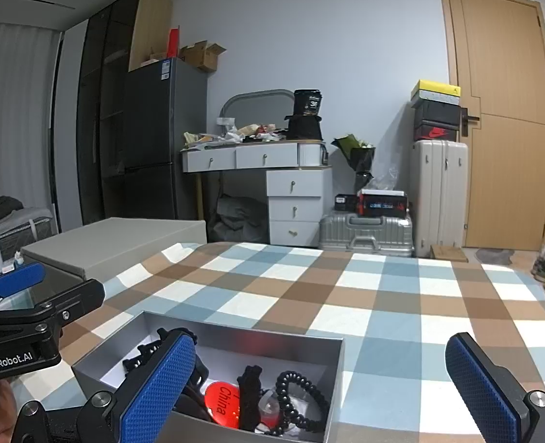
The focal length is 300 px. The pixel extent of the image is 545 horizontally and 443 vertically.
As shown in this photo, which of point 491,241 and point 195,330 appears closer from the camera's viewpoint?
point 195,330

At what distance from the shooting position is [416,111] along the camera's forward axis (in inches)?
66.65

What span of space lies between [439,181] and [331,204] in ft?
2.285

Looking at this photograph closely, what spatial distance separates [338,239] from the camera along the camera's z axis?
1465 millimetres

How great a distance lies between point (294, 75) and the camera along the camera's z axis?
2057 mm

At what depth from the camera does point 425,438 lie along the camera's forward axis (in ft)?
0.491

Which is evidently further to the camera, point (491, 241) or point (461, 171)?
point (491, 241)

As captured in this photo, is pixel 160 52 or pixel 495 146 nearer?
pixel 495 146

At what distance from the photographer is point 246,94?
2135 mm

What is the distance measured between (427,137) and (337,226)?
75.4 cm

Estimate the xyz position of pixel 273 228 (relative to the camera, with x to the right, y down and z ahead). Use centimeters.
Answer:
(0.4, 4.2, 185.4)

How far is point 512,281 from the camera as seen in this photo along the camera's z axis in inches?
14.79

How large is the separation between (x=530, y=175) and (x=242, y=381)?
2392mm

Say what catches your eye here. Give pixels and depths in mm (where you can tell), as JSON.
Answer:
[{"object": "checkered tablecloth", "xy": [363, 299], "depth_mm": 384}, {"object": "red round tag", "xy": [223, 403], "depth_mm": 182}, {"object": "black bead bracelet", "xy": [302, 401]}]

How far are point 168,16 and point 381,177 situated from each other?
2495mm

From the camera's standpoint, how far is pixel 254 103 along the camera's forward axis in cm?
212.7

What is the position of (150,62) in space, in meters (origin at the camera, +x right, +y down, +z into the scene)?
(-0.975, -1.211, 1.930)

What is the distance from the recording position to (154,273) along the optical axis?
1.711 feet
